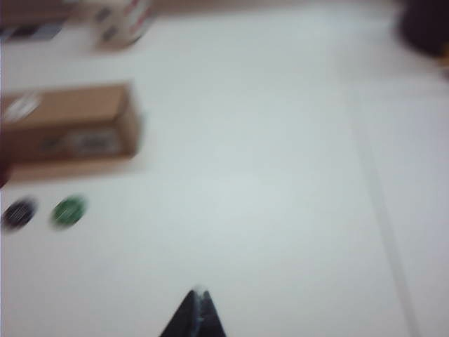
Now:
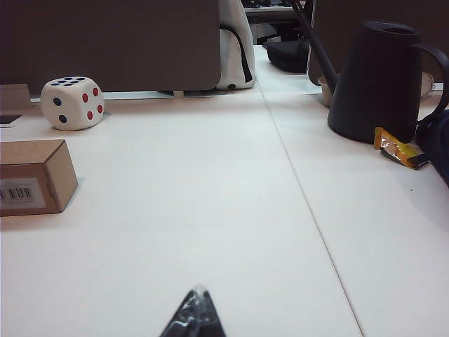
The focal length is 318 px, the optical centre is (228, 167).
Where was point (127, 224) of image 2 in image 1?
[201, 166]
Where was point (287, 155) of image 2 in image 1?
[346, 78]
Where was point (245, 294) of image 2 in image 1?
[312, 237]
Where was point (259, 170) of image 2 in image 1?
[318, 100]
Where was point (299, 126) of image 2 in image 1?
[360, 34]
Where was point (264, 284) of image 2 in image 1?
[328, 229]
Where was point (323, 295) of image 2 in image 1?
[379, 240]
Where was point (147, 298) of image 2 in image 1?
[233, 238]
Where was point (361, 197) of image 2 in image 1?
[421, 134]
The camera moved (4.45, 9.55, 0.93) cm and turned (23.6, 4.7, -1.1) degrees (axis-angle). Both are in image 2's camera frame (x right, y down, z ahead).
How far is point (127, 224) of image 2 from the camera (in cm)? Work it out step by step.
Same point in image 1: (201, 166)
Lens distortion: small
Without the rotation = (201, 166) rotated by (-23.6, -4.7, 1.1) degrees = (169, 305)
Disparity in y = 305 − 224 = 81 px
Pixels from centre = 305 − 167 = 138 px
Depth = (focal length × move down − pixels from centre × move ahead) / disparity = (318 × 9.55 − 138 × 0.93) / 81 = (3036.9 − 128.34) / 81 = 2908.56 / 81 = 35.9 cm
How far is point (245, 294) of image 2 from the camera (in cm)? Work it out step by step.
Same point in image 1: (312, 237)
Lens distortion: small
Without the rotation = (312, 237) rotated by (-23.6, -4.7, 1.1) degrees = (295, 397)
Disparity in y = 397 − 294 = 103 px
Pixels from centre = 397 − 167 = 230 px
Depth = (focal length × move down − pixels from centre × move ahead) / disparity = (318 × 9.55 − 230 × 0.93) / 103 = (3036.9 − 213.9) / 103 = 2823 / 103 = 27.4 cm
